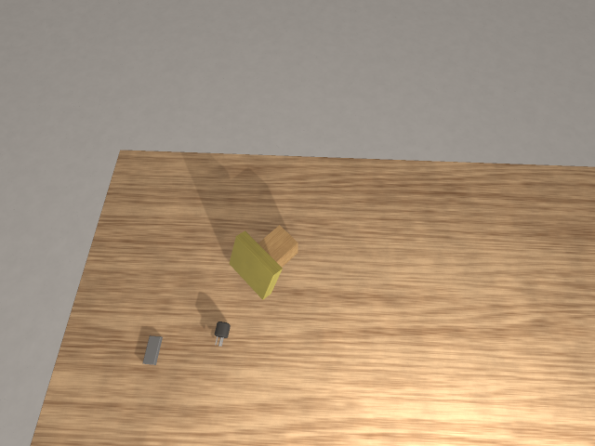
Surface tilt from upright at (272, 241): 90 degrees
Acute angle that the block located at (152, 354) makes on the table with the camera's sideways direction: 85 degrees
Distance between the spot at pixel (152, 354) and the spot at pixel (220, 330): 0.16 metres
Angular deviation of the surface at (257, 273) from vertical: 22 degrees
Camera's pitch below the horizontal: 65 degrees
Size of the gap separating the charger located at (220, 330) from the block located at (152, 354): 0.12 metres
